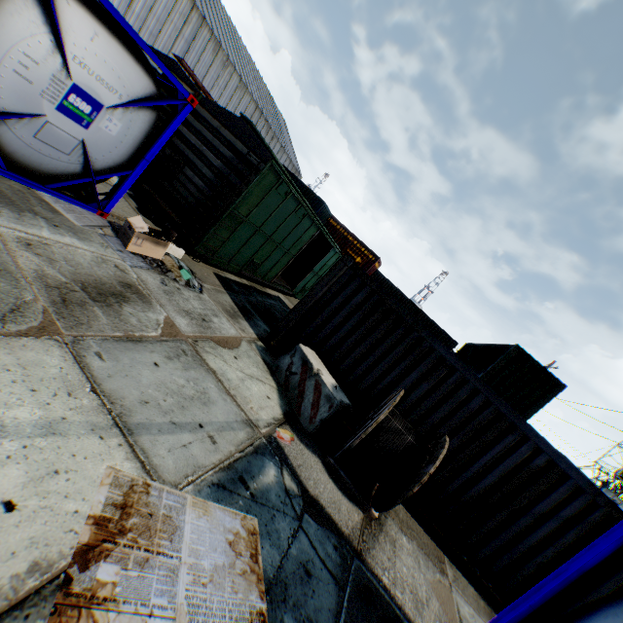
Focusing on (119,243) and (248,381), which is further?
(119,243)

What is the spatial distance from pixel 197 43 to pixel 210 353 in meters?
38.4

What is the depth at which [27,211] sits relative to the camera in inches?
182

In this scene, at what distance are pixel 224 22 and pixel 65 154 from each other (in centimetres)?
4648

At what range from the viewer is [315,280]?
17.3 metres

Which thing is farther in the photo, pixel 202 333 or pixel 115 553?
pixel 202 333

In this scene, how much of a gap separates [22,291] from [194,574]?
3.33 m

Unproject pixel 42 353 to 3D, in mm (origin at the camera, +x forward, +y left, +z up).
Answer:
(2984, 2579, -406)

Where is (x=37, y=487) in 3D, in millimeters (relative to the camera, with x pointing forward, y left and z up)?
(2160, 1900, -1218)

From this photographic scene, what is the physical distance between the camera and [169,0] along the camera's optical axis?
88.6 feet

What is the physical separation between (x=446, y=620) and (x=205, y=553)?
165 inches

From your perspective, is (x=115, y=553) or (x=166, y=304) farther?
(x=166, y=304)

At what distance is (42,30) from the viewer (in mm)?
4137

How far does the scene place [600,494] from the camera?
5688 millimetres

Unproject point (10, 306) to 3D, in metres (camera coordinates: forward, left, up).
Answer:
(3.13, 3.03, 0.05)

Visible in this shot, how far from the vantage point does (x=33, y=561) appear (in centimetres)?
187

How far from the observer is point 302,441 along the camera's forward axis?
546 cm

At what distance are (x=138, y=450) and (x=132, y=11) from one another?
1434 inches

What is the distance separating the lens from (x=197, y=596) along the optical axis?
238 centimetres

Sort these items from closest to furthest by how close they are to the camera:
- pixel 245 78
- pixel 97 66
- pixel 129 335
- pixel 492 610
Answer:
pixel 129 335 → pixel 97 66 → pixel 492 610 → pixel 245 78

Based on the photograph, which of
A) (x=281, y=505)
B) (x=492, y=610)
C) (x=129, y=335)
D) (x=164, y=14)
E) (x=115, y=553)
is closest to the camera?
(x=115, y=553)

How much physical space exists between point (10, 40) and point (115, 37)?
134 centimetres

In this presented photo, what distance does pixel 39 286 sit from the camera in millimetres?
3631
